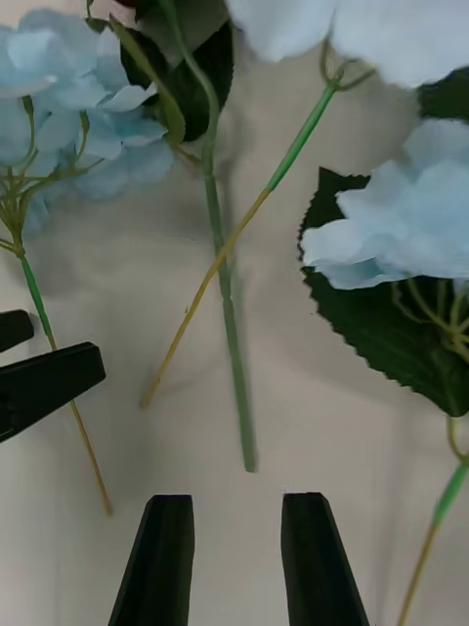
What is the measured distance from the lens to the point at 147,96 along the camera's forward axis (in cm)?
17.8

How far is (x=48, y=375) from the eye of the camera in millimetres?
180

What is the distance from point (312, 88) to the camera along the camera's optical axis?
0.179m

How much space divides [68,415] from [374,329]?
0.722ft

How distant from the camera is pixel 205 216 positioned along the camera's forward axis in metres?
0.209

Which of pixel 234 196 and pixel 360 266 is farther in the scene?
pixel 234 196

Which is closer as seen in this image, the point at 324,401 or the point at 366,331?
the point at 366,331

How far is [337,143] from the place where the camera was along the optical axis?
0.581 ft

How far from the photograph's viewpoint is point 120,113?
7.43 inches

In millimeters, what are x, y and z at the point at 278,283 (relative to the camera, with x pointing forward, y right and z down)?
(196, 25, -16)

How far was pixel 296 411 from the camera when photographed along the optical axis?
0.199m

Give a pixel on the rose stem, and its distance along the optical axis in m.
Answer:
(234, 362), 0.207 m

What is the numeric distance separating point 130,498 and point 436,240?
9.49 inches

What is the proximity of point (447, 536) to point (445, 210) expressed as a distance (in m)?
0.156

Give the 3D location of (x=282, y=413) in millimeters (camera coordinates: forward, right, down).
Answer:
(202, 28, 52)

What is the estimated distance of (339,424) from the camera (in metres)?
0.190

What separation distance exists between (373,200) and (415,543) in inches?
6.43

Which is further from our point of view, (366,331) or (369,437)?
(369,437)
